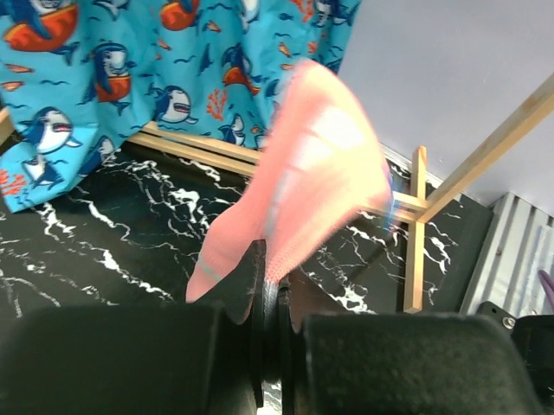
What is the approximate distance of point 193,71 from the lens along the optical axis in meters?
0.36

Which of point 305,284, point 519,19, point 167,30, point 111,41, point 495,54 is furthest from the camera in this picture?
point 495,54

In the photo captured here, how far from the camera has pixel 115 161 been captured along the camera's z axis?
0.47 m

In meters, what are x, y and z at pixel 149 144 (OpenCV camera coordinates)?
(-0.184, -0.094, 0.481)

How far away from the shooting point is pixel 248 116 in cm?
47.4

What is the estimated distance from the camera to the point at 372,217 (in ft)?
1.61

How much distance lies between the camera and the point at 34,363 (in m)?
0.03

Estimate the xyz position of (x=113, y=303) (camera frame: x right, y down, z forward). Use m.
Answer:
(-0.186, 0.105, 0.379)

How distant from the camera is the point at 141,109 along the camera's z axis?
433 mm

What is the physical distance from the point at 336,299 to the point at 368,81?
537mm

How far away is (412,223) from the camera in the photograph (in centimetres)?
47.8

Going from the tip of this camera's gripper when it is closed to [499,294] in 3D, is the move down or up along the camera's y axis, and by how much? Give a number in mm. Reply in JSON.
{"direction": "down", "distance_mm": 96}

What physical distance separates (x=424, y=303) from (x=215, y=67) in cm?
39.6

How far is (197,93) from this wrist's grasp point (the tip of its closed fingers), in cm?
29.7

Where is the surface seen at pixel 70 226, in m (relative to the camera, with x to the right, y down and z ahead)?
(-0.258, 0.019, 0.415)

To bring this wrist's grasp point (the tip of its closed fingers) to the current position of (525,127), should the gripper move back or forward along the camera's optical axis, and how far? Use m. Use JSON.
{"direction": "forward", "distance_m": 0.159}

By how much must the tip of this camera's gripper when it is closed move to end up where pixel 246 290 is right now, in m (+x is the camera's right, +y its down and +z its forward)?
(-0.007, 0.002, -0.058)

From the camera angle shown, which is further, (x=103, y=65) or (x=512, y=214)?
(x=512, y=214)

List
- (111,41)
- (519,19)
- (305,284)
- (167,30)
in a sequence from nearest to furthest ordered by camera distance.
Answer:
(305,284), (167,30), (111,41), (519,19)

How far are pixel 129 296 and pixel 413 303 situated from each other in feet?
1.11

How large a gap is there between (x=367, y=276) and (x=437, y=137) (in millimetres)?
278

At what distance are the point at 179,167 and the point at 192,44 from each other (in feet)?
0.62

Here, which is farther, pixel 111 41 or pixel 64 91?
pixel 111 41

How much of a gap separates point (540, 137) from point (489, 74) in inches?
4.73

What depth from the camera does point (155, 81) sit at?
37.8cm

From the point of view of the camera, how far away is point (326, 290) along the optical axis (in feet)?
0.30

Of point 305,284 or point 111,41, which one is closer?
point 305,284
